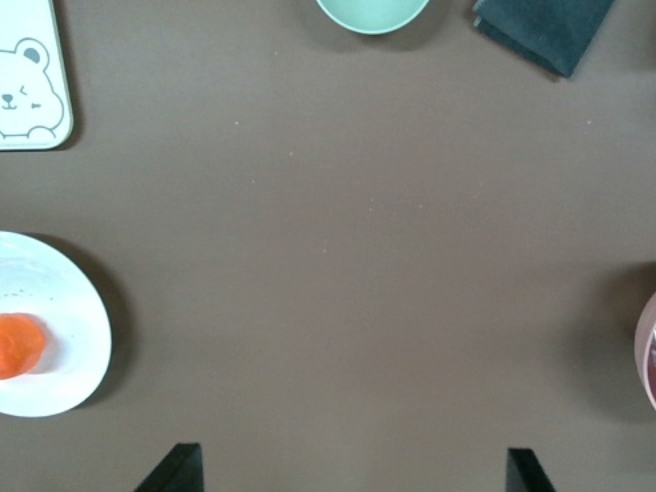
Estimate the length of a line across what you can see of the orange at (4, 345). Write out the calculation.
Physical span ≈ 7.2 cm
Edges: (4, 314), (4, 378)
Span in pixels = 378 - 314 = 64 px
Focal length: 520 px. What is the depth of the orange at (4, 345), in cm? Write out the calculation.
Distance from the camera = focal length · physical span / span in pixels = 520 · 7.2 / 64 = 58.5 cm
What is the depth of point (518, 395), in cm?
62.0
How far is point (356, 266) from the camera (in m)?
0.585
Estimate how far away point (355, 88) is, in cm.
53.6
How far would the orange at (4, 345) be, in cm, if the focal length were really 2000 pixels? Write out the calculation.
Distance from the camera = focal length · physical span / span in pixels = 2000 · 7.2 / 64 = 225.0 cm
